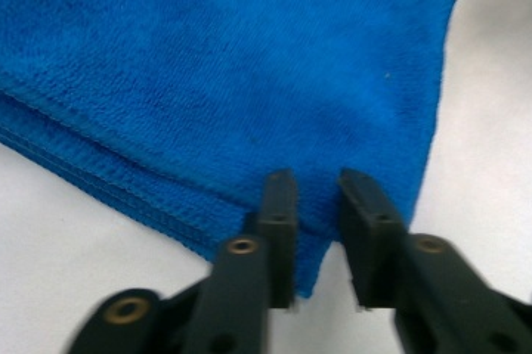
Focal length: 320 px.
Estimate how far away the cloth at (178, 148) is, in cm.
11.1
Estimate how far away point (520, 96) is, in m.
0.155
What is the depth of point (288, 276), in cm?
7.3
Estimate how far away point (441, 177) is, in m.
0.133
